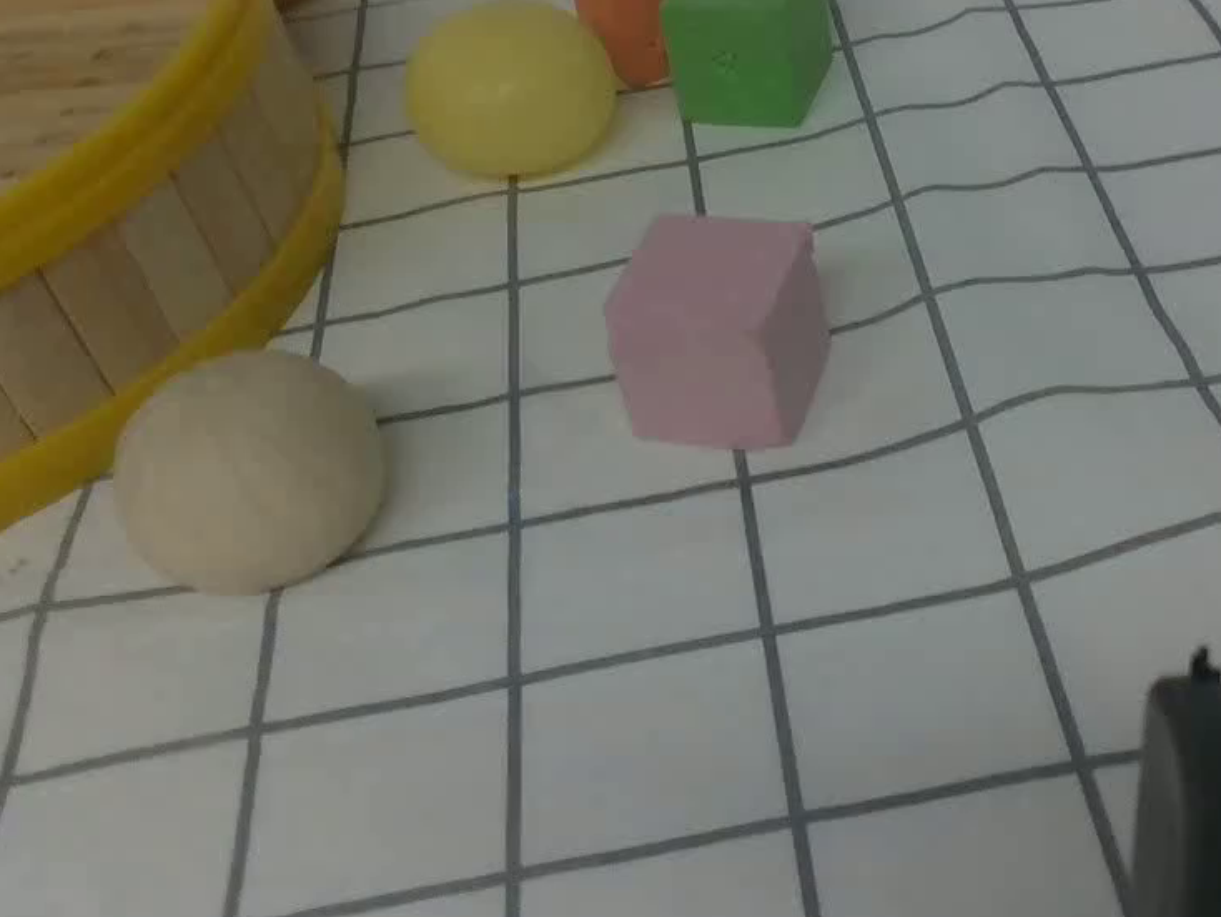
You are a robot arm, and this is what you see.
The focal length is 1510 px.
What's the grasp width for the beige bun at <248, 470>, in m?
0.054 m
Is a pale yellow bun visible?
yep
